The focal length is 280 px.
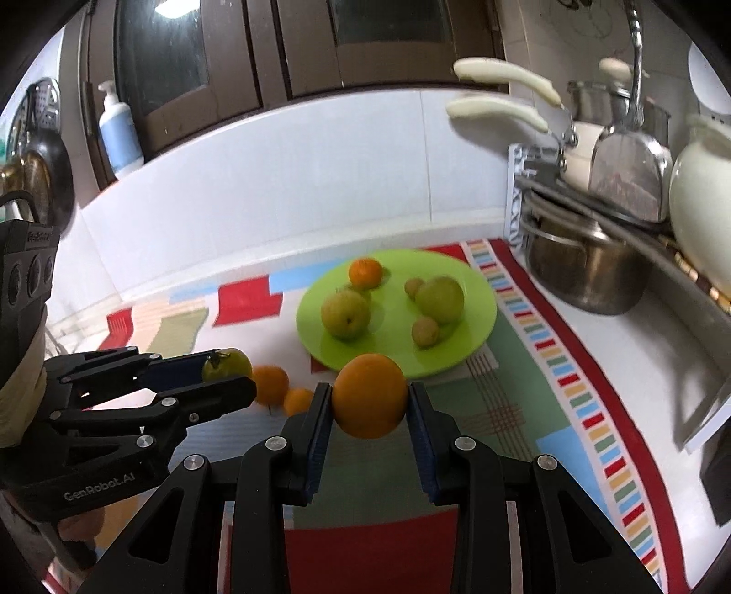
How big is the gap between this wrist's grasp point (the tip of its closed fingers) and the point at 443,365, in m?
0.117

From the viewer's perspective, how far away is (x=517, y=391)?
21.6 cm

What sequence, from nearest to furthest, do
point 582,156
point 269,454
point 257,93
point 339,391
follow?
point 269,454 → point 339,391 → point 582,156 → point 257,93

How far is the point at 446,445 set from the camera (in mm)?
76

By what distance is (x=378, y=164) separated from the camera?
0.341 metres

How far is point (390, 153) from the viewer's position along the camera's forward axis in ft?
1.093

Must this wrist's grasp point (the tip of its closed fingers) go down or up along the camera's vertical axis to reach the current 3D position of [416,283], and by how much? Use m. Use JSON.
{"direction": "up", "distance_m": 0.071}

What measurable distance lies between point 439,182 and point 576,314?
0.849 feet

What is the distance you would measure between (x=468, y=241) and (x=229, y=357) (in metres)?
0.364

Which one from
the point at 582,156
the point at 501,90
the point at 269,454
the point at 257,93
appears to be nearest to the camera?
the point at 269,454

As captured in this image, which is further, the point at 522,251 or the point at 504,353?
the point at 522,251

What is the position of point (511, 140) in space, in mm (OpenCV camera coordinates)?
(214, -263, 326)

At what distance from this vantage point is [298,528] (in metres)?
0.152

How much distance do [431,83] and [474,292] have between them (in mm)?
334

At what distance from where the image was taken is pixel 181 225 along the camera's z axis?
343 millimetres

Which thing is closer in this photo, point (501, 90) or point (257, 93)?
point (257, 93)

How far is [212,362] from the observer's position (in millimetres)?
130

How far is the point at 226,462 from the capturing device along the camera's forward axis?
2.77 inches

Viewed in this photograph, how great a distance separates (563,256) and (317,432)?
317 millimetres

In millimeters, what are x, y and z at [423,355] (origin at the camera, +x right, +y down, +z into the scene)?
(49, 37, 253)

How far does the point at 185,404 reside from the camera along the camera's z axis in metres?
0.100

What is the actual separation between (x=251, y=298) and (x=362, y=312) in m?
0.198

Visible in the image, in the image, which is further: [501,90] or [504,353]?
[501,90]

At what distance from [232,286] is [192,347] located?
115 mm

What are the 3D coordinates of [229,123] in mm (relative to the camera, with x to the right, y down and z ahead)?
(-212, -287, 313)

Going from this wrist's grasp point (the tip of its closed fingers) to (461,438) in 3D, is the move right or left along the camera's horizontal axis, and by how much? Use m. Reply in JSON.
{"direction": "right", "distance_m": 0.027}

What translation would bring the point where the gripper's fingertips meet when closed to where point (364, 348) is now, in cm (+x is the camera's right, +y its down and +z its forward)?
(-0.6, -0.2, 14.6)
